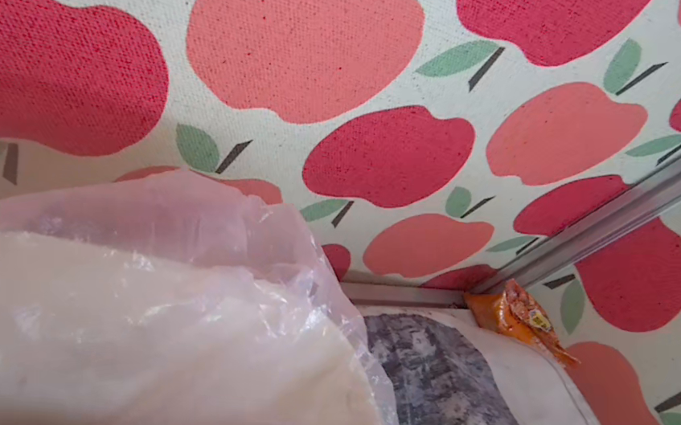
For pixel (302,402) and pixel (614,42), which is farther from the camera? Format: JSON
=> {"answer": "pixel (614,42)"}
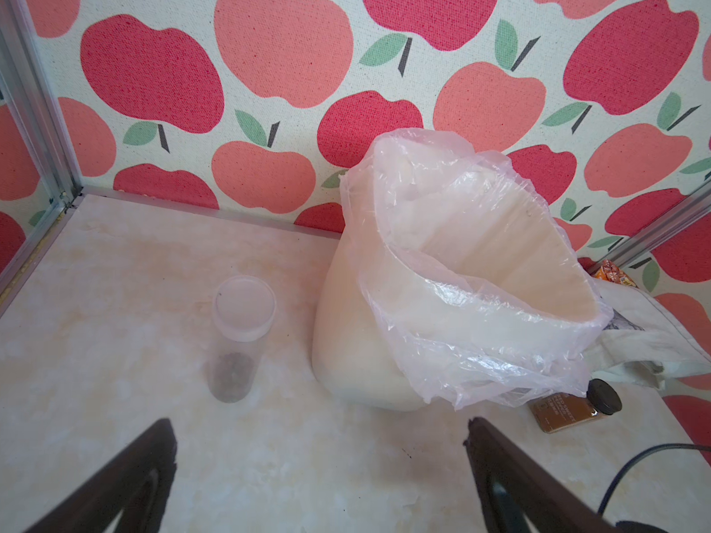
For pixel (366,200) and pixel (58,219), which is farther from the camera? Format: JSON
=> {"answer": "pixel (58,219)"}
